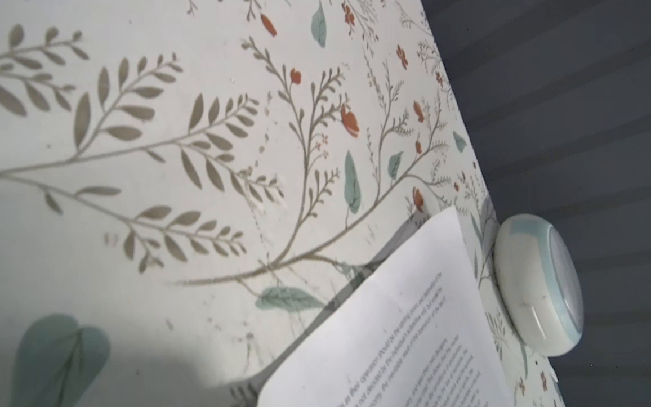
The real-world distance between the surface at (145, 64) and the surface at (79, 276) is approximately 2.5 inches.
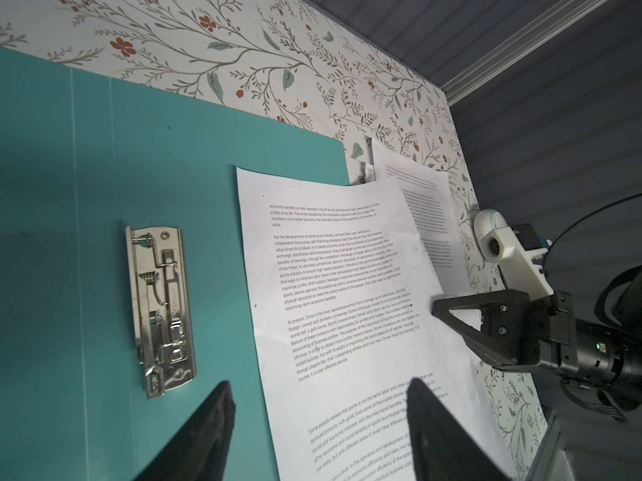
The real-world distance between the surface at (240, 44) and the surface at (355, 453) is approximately 15.4 inches.
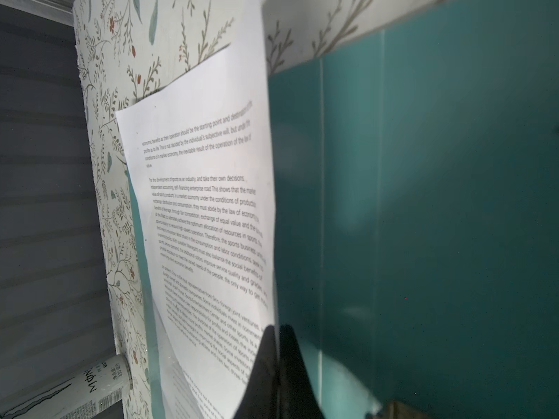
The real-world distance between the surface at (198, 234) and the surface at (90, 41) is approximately 12.3 inches.
